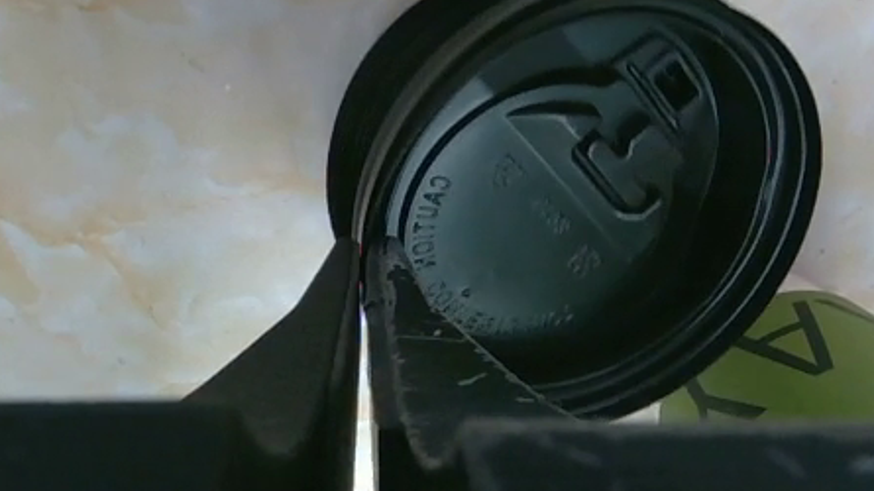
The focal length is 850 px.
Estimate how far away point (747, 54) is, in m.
0.154
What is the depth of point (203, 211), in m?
0.201
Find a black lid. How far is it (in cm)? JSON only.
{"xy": [574, 146], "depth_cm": 16.2}
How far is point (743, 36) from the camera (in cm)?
15.2
